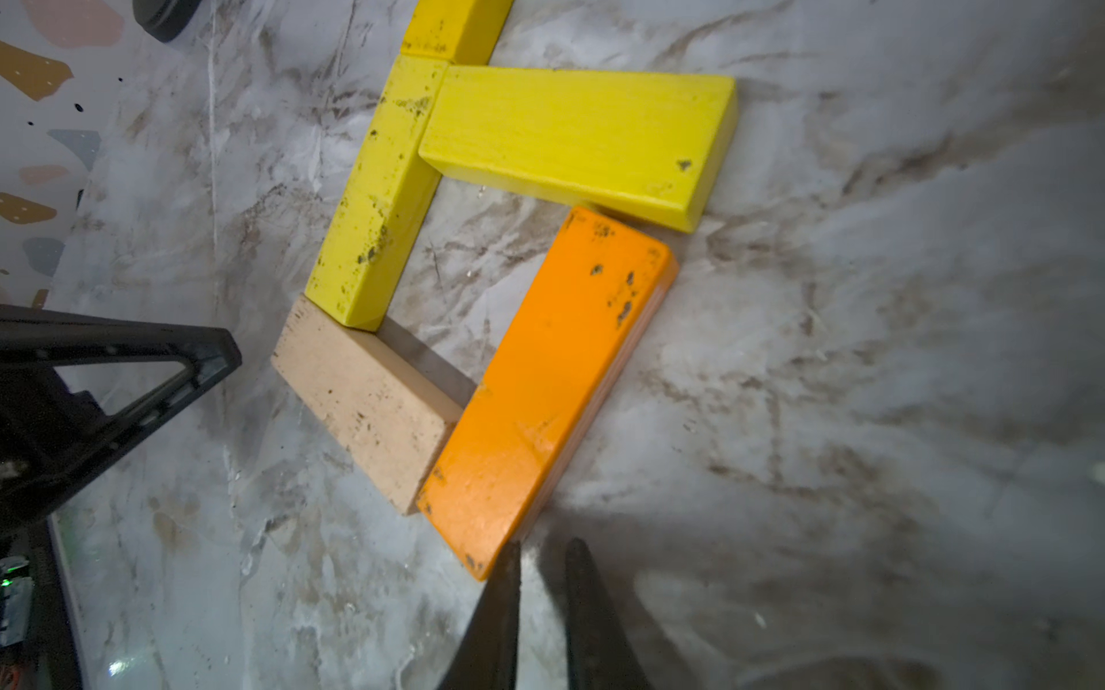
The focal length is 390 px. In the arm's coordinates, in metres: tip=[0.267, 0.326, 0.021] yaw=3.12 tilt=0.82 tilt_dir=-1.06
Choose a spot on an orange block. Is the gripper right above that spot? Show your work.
Orange block: pixel (551, 383)
Where the gripper would land: (557, 557)
Error right in the picture ≈ 0.006 m
Error up in the picture ≈ 0.039 m
Picture right, in the arm's axes = (cos(yaw), sin(yaw)) = (cos(3.12), sin(3.12)) = (-1.000, 0.022)
Picture up, in the arm's axes = (-sin(yaw), cos(yaw)) = (-0.022, -1.000)
Move = error right × picture right + error up × picture up = 0.006 × (-1.000, 0.022) + 0.039 × (-0.022, -1.000) = (-0.007, -0.039) m
New position = tip + move = (0.267, 0.326) + (-0.007, -0.039) = (0.260, 0.287) m
Length of the move = √((-0.007)² + (-0.039)²) = 0.040 m
Lined up (within 0.02 m)? 0.040 ≥ 0.02, so no
